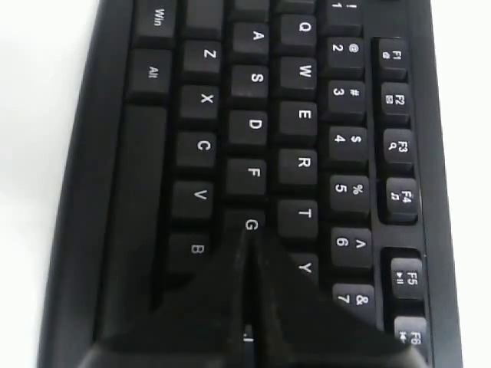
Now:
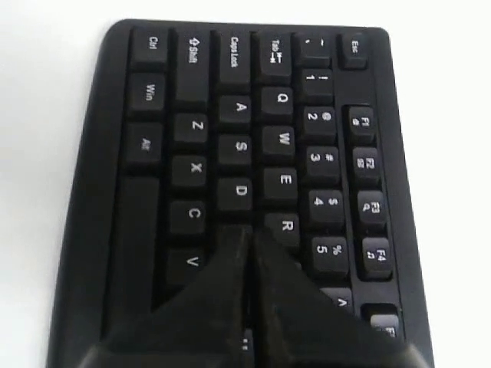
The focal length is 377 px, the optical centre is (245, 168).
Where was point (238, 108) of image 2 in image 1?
[255, 37]
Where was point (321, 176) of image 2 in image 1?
[343, 113]
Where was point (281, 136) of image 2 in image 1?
[301, 69]
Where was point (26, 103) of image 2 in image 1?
[29, 31]
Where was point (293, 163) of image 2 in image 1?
[314, 98]
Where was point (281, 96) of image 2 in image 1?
[303, 26]
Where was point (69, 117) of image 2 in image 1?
[73, 47]
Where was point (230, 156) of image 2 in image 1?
[244, 89]
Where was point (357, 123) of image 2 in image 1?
[387, 56]
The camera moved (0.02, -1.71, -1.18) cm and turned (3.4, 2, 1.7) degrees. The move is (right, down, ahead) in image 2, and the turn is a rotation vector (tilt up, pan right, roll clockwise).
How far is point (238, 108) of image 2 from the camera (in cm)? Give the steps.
In image 1: (255, 37)
Lens distortion: small
Without the rotation = (255, 37) rotated by (-3.4, -2, -1.7) degrees = (238, 62)
Shift in y = 62 − 108 = -46 px
Pixels from centre = 62 − 168 = -106 px
Depth = (focal length × move down − pixels from centre × move ahead) ÷ shift = (377 × (-1.71) − (-106) × (-1.18)) ÷ (-46) = (-644.67 − 125.08) ÷ (-46) = -769.75 ÷ (-46) = 16.7 cm
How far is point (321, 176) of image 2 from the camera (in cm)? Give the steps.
In image 1: (343, 113)
Lens distortion: small
Without the rotation = (343, 113) rotated by (-3.4, -2, -1.7) degrees = (327, 133)
Shift in y = 133 − 176 = -43 px
Pixels from centre = 133 − 168 = -35 px
Depth = (focal length × move down − pixels from centre × move ahead) ÷ shift = (377 × (-1.71) − (-35) × (-1.18)) ÷ (-43) = (-644.67 − 41.3) ÷ (-43) = -685.97 ÷ (-43) = 16.0 cm
